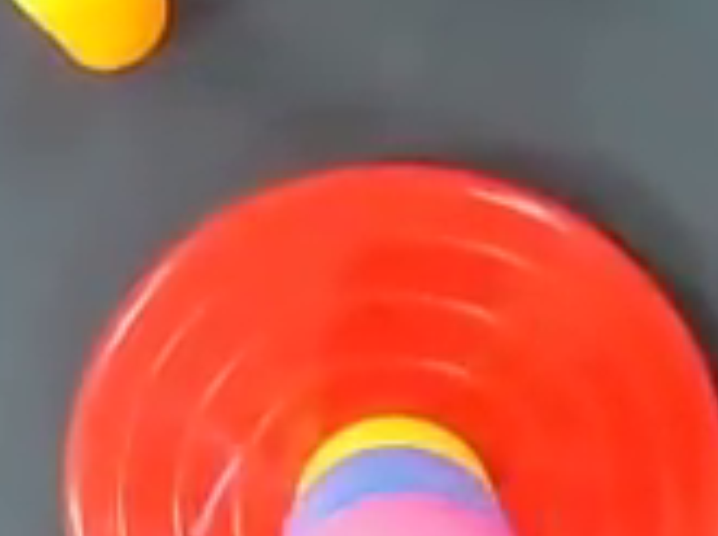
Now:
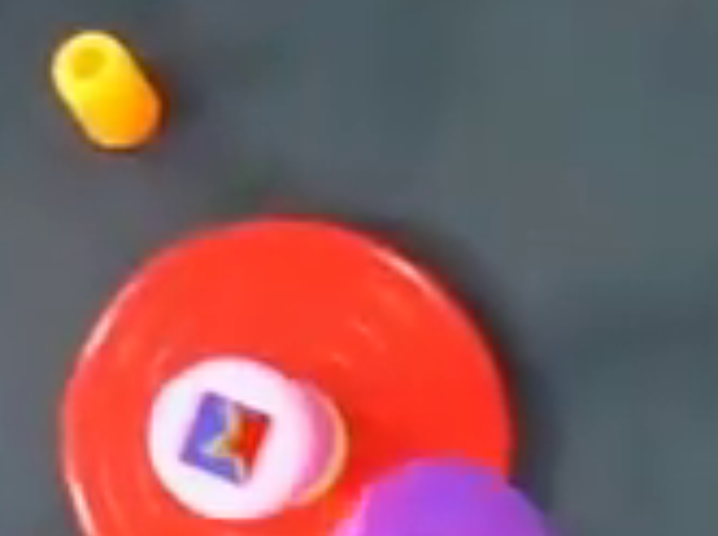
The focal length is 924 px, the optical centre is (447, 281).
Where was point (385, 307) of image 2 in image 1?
[525, 277]
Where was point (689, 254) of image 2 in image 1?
out of view
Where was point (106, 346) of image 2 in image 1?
[114, 361]
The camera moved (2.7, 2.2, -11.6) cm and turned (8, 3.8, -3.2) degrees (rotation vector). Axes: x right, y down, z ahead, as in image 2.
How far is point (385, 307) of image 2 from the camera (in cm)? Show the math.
Same point in image 1: (525, 277)
Lens distortion: small
Without the rotation = (525, 277) rotated by (-8, -3.8, 3.2) degrees = (460, 409)
Disparity in y = 409 − 307 = 102 px
Pixels from centre = 409 − 281 = 128 px
Depth = (focal length × move down − pixels from centre × move ahead) / disparity = (924 × 2.2 − 128 × (-11.6)) / 102 = (2032.8 − (-1484.8)) / 102 = 3517.6 / 102 = 34.5 cm
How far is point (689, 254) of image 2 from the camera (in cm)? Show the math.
Same point in image 1: out of view, so can't triangulate
Estimated depth ≈ 37.7 cm
